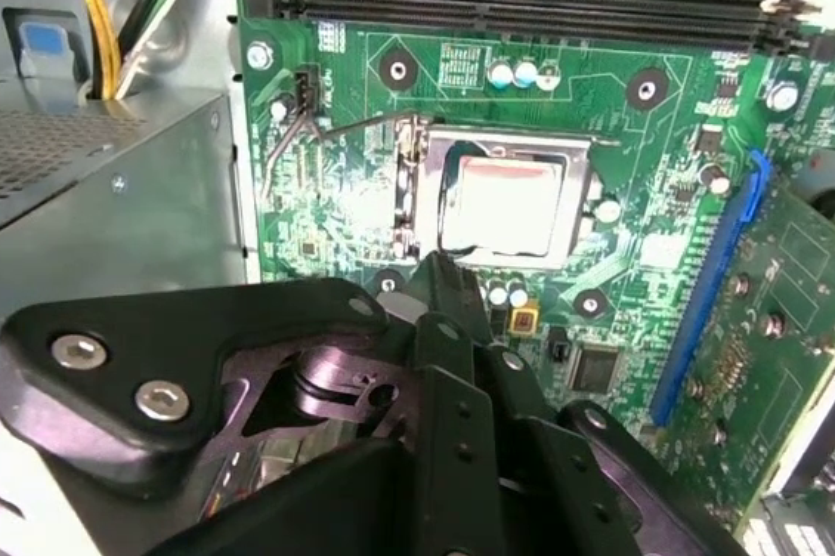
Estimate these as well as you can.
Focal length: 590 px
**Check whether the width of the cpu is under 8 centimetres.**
yes

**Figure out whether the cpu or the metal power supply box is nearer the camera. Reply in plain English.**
The metal power supply box sits closer.

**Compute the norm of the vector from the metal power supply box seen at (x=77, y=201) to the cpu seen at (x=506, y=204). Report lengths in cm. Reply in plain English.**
roughly 12.5 centimetres

